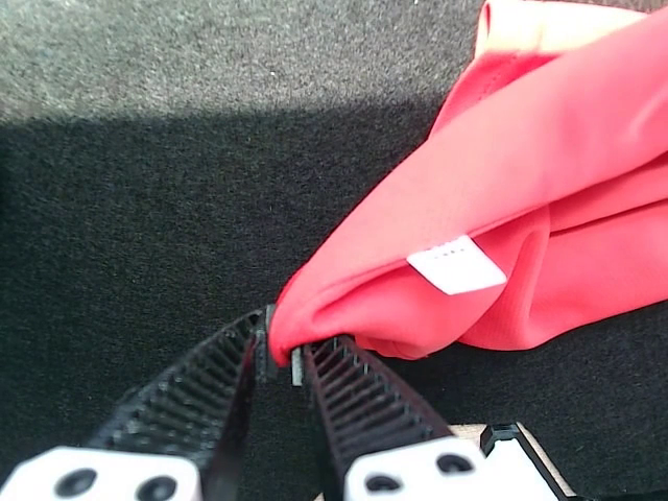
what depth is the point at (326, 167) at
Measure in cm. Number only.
18.1
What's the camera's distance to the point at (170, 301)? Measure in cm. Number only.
20.3
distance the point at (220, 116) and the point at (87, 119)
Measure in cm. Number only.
5.1
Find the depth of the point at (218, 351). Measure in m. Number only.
0.107
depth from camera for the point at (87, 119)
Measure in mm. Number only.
180
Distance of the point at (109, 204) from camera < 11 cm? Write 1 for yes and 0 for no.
0
